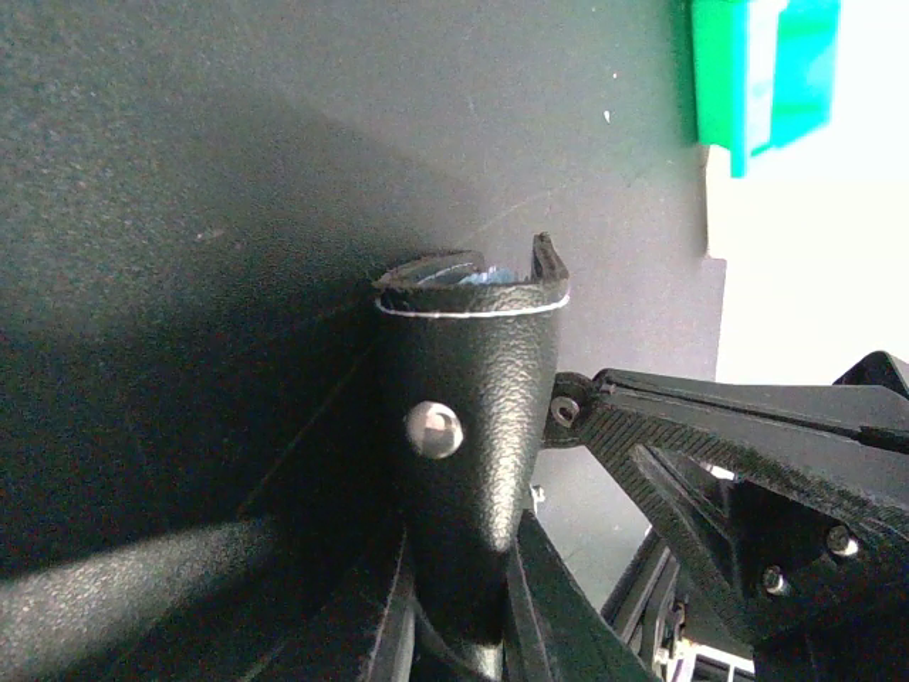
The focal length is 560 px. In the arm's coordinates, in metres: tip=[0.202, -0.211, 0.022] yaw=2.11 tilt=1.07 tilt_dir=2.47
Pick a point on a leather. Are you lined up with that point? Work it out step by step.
Leather: at (487, 368)
Spot straight below the gripper: (364, 511)
Offset right in the picture ≈ -0.023 m, ignoring height (the point only appears right of the landing spot because of the viewpoint)
Offset up in the picture ≈ 0.034 m
Picture right, in the arm's axes = (cos(yaw), sin(yaw)) = (cos(2.11), sin(2.11)) = (-0.513, 0.858)
Picture up, in the arm's axes = (-sin(yaw), cos(yaw)) = (-0.858, -0.513)
Move = offset right · picture right + offset up · picture up = -0.023 · (-0.513, 0.858) + 0.034 · (-0.858, -0.513) = (-0.017, -0.037) m
Target = tip + move = (0.202, -0.211) + (-0.017, -0.037) = (0.185, -0.248) m
Length of the move = √((-0.017)² + (-0.037)²) = 0.041 m
Lined up (within 0.02 m)? 0.041 ≥ 0.02, so no
